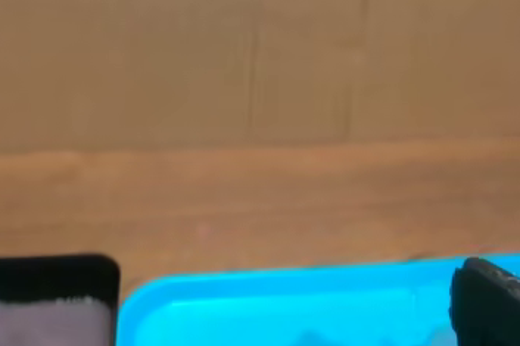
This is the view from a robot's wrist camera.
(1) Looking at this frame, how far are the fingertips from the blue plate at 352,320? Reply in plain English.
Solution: Straight-line range from the fingertips to the blue plate at 352,320: 12.4 inches.
